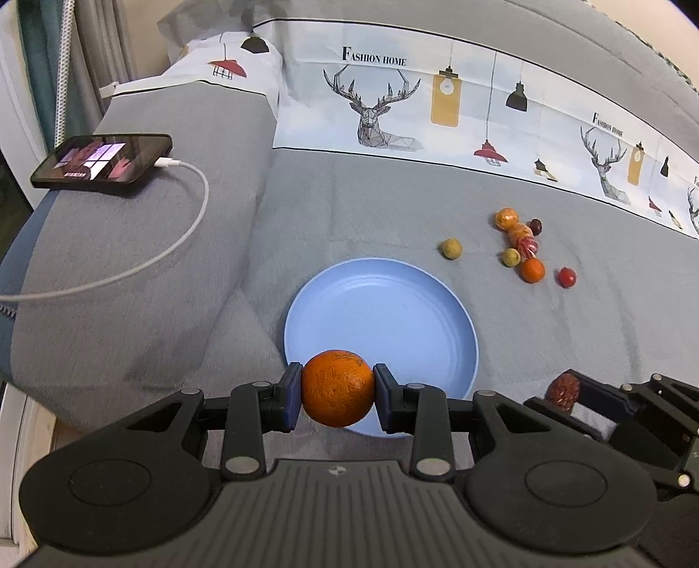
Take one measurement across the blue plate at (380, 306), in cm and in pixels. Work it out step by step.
Real size ≈ 19.6 cm
Opposite edges: (293, 300), (476, 340)
Apparent size = √((476 − 293)² + (340 − 300)²) = 187 px
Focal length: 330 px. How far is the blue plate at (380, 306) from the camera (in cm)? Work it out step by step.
Distance from the camera = focal length × real size / apparent size = 330 × 19.6 / 187 = 34.6 cm
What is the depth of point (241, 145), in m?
0.33
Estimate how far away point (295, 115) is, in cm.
55.6
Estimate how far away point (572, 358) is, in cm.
33.6
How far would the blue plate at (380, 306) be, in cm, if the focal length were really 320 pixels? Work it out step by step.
Distance from the camera = focal length × real size / apparent size = 320 × 19.6 / 187 = 33.5 cm
